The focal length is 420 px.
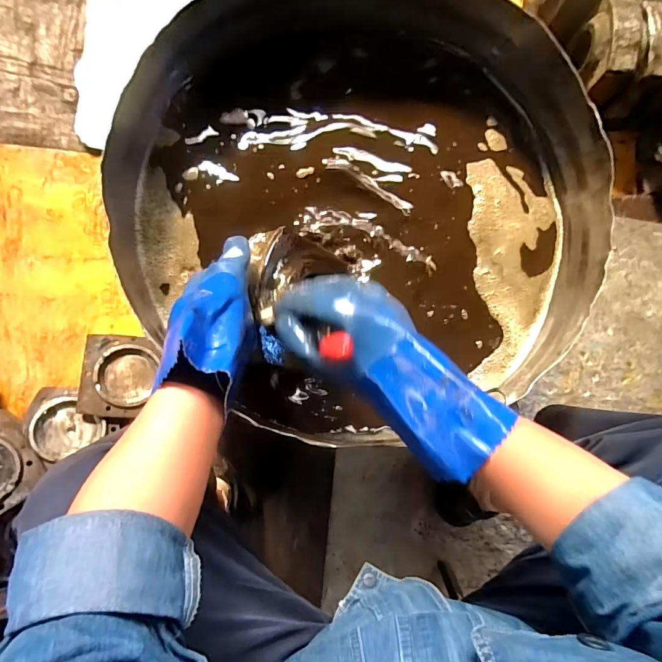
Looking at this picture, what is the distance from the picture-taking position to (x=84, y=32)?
99.9 cm

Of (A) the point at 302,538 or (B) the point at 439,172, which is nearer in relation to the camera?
(B) the point at 439,172

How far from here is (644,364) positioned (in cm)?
90.4

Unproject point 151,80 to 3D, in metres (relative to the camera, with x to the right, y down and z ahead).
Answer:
(-0.204, -0.282, 0.519)

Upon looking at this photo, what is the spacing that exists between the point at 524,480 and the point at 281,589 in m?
0.281

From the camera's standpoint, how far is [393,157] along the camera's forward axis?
1.999 ft

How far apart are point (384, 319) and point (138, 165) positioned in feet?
1.311

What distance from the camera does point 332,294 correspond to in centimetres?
37.2

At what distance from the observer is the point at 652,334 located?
35.67 inches

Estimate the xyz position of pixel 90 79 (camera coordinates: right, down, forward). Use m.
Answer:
(-0.510, -0.528, 0.968)

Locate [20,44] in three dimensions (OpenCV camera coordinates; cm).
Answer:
(-66.6, -60.8, 99.0)

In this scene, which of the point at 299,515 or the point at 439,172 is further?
the point at 299,515

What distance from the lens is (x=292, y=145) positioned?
601mm

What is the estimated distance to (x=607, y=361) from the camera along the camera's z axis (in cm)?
89.7

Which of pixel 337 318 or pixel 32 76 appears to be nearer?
pixel 337 318

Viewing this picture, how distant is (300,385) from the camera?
534 mm

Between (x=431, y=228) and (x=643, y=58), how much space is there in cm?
66.7

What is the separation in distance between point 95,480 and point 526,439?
1.071 feet

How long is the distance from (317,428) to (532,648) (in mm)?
355

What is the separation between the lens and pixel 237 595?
1.207ft

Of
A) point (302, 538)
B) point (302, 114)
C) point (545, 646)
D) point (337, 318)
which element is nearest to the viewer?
point (545, 646)

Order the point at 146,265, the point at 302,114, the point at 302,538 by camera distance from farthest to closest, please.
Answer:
the point at 302,538, the point at 302,114, the point at 146,265

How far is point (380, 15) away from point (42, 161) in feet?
2.455
